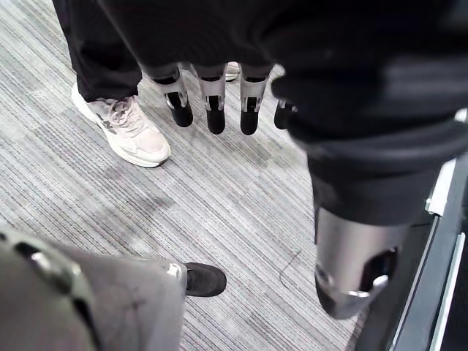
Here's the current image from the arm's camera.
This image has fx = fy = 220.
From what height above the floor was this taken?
54.8 centimeters.
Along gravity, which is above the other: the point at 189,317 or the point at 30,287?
The point at 30,287.
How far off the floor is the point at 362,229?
49.0 centimeters.
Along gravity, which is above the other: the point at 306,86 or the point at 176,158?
The point at 306,86.
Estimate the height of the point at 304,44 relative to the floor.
51.7 centimeters.
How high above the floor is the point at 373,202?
49.9 centimeters.
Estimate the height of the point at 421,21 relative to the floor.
53.2 centimeters.
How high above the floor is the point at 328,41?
52.1 centimeters.
